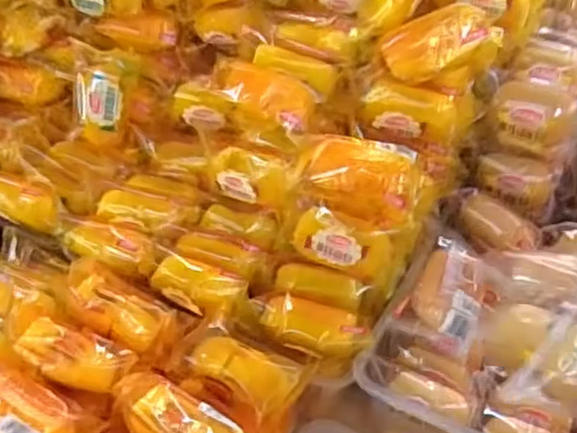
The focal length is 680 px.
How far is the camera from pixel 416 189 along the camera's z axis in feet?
1.790

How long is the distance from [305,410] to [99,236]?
0.249m

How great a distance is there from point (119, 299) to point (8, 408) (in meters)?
0.106

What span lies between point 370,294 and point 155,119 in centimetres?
29.3

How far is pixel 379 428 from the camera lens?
606 millimetres

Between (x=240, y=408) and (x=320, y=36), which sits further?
(x=320, y=36)

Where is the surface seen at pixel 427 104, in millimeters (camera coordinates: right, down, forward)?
(118, -93, 577)

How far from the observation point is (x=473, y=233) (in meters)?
0.605

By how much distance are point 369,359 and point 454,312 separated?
0.079m

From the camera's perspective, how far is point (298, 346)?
21.15 inches

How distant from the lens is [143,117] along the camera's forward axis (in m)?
0.702

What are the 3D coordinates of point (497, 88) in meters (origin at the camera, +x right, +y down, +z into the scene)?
(0.185, -0.111, 0.600)

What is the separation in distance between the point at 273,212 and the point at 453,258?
0.158 meters

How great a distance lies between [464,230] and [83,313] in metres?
0.335

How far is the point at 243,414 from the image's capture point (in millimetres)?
493

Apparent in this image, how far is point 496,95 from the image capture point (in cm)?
60.1

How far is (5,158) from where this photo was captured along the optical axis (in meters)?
0.689

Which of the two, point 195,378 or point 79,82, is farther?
point 79,82

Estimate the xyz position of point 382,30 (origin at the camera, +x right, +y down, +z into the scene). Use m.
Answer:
(0.080, -0.154, 0.582)

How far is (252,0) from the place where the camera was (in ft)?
2.224
